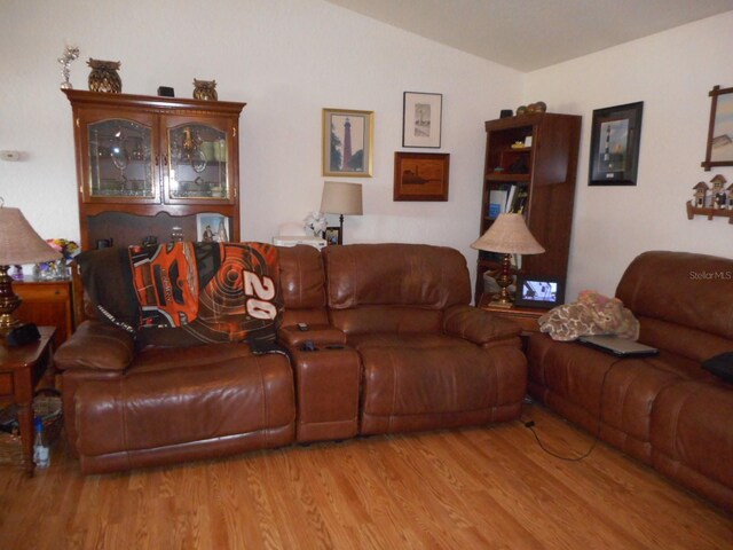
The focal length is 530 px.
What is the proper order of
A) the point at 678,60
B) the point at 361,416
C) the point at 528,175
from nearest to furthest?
the point at 361,416 → the point at 678,60 → the point at 528,175

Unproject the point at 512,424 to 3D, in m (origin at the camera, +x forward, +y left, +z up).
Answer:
(2.90, -0.80, -0.82)

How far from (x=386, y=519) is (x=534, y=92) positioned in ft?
12.3

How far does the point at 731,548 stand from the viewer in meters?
1.88

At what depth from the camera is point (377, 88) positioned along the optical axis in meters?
4.28

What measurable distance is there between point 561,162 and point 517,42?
959mm

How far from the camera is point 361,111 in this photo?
4.25 m

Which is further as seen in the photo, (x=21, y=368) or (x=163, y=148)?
(x=163, y=148)

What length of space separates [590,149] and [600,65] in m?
0.57

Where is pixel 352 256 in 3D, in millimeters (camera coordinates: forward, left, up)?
(3143, 85, 113)

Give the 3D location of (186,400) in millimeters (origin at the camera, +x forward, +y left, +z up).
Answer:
(2277, 778, -541)

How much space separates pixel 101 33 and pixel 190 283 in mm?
2107

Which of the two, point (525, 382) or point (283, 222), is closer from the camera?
point (525, 382)

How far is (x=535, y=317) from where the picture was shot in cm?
309

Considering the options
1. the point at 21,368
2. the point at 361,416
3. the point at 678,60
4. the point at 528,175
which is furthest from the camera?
the point at 528,175

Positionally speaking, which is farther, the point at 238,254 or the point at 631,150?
the point at 631,150

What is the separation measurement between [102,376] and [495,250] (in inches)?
86.2

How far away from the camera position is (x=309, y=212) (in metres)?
4.21

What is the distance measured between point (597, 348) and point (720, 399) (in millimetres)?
657

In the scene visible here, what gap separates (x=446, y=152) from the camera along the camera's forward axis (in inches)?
178

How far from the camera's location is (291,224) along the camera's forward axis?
13.7ft

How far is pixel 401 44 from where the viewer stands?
4.27 metres

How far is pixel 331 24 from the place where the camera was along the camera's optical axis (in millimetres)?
4090
